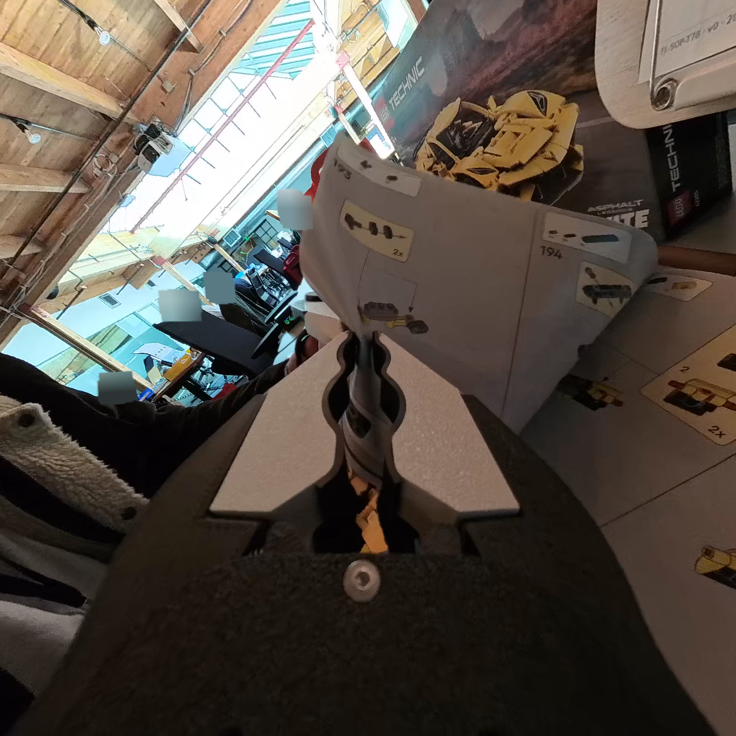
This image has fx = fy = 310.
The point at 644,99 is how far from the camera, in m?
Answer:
0.169 m
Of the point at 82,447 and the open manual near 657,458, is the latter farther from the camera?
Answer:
no
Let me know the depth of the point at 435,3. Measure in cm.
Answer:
28.3 cm
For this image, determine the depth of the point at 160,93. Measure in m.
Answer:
4.030 m
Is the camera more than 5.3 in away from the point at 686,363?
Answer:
yes
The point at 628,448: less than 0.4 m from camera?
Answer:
yes
